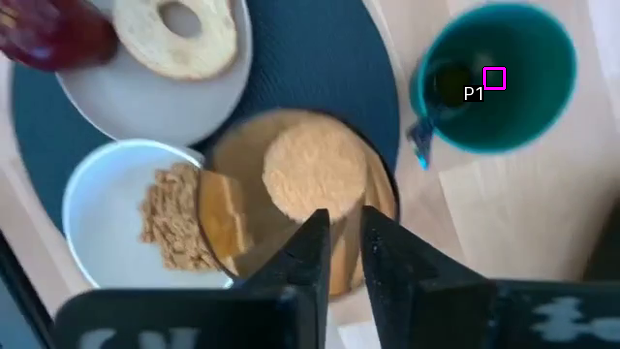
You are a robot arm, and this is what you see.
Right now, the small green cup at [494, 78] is 0.20m from the gripper tips.
